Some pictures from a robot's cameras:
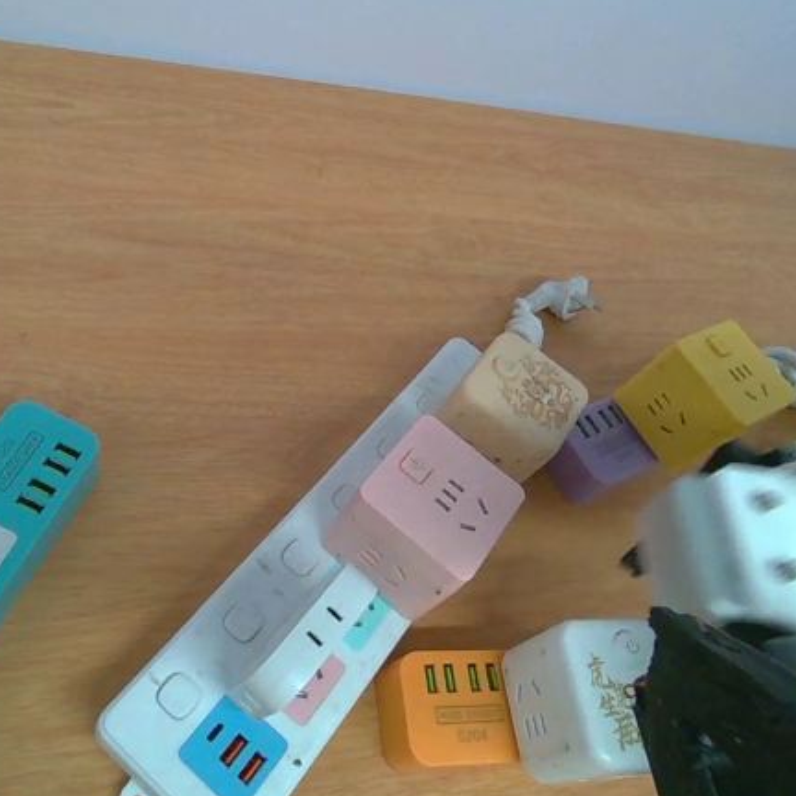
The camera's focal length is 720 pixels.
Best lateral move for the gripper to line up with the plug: right.
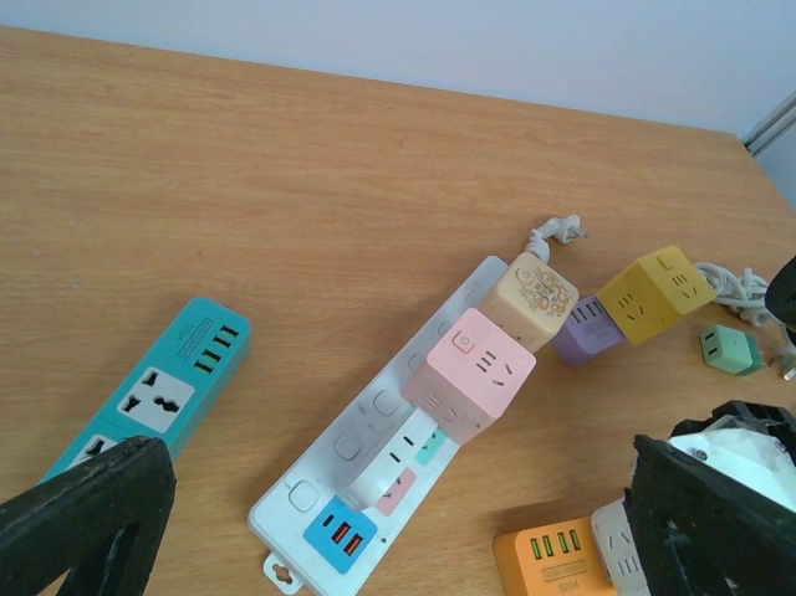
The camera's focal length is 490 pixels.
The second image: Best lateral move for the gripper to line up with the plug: right.
